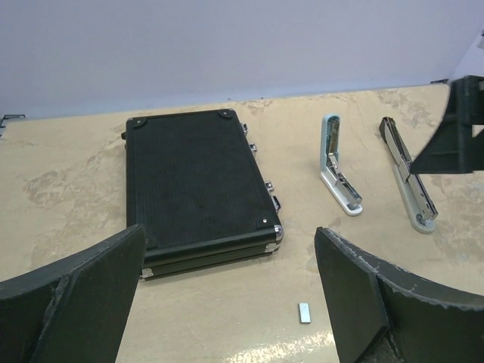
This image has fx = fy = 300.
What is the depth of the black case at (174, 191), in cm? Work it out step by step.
Physical size ≈ 20.0 cm
Edge pixels: (126, 201), (260, 174)
Size in pixels = √((260 - 126)² + (201 - 174)²) = 137 px
Distance from the camera = focal length · physical size / size in pixels = 300 · 20.0 / 137 = 43.8 cm
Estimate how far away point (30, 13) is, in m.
0.51
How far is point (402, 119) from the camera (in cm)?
70.1
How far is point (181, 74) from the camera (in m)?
0.66
